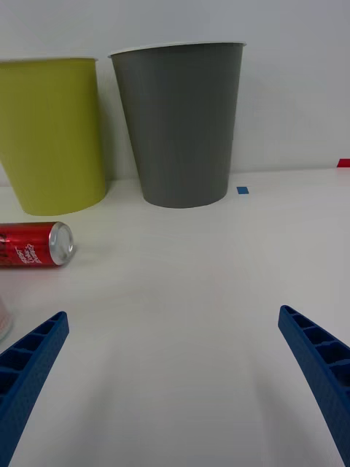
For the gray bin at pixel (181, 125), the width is 168 mm.
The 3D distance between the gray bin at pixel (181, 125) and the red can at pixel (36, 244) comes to 250 mm.
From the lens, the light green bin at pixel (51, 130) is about 418 mm away.
